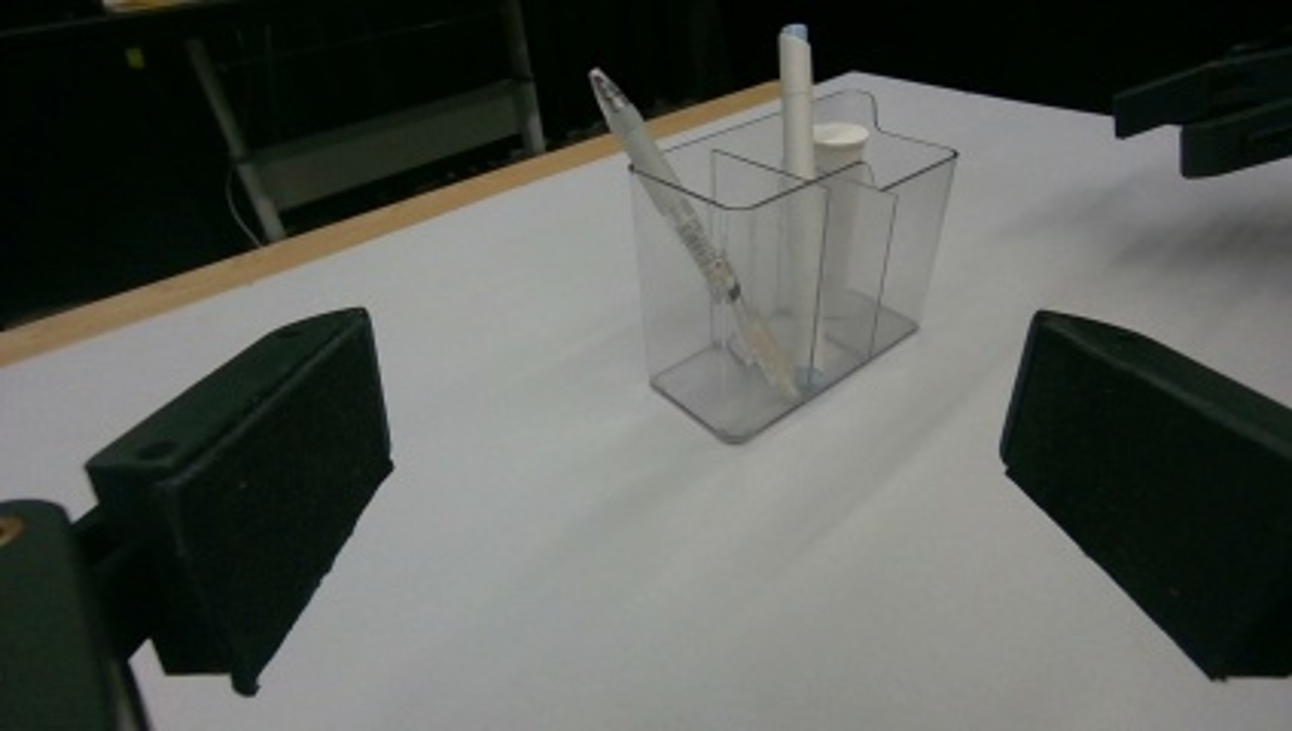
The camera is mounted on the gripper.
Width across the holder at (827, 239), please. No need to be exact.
133 millimeters
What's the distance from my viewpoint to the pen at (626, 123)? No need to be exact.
231 millimeters
